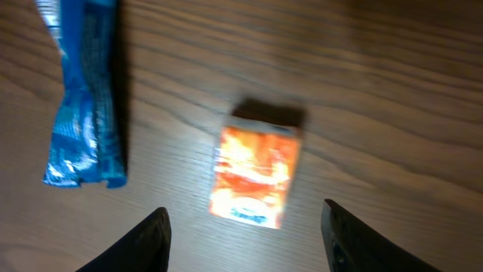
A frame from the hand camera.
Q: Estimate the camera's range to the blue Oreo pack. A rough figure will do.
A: The scene depth at the blue Oreo pack is 18 cm.
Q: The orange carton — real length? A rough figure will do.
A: In real life, the orange carton is about 7 cm long.
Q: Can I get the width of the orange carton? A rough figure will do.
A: The orange carton measures 5 cm across.
